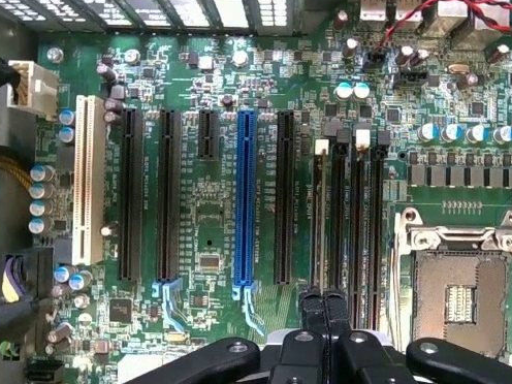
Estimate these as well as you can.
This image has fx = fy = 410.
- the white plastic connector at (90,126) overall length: 8.4 cm
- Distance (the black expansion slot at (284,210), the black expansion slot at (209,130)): 5.6 cm
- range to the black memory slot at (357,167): 21.2 cm
